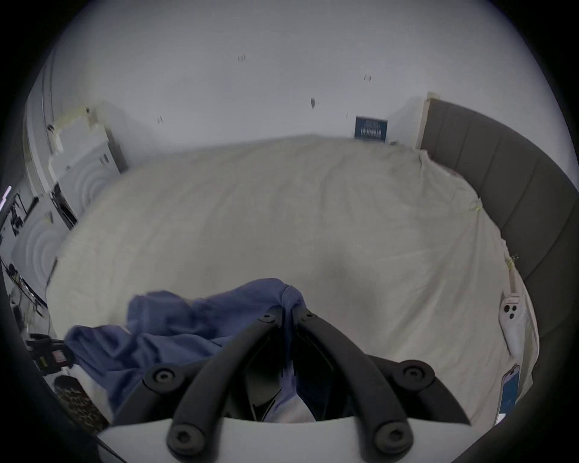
Does the point at (x=190, y=143) or the point at (x=413, y=153) sit farther from the camera?
[a] the point at (x=190, y=143)
[b] the point at (x=413, y=153)
Answer:
[a] the point at (x=190, y=143)
Estimate the camera's range to the point at (x=281, y=158).
[a] 1.356 metres
[b] 0.726 metres
[c] 0.388 metres
[d] 0.208 metres
Answer:
[b] 0.726 metres
Of the two, the point at (x=274, y=132) and the point at (x=253, y=341), which is closest to the camera?
[a] the point at (x=274, y=132)
[b] the point at (x=253, y=341)
Answer:
[b] the point at (x=253, y=341)
How much distance separates the camera from the point at (x=161, y=134)?
[a] 0.875 metres
[b] 0.486 metres
[c] 0.270 metres
[d] 1.576 metres
Answer:
[a] 0.875 metres
Can you tell how far the point at (x=297, y=127) is from the camera?
[a] 0.451 metres
[b] 0.818 metres
Answer:
[b] 0.818 metres
Q: distance between the point at (x=297, y=127) and the point at (x=274, y=132)?
[a] 0.197 metres
[b] 0.289 metres
[c] 0.134 metres
Answer:
[c] 0.134 metres
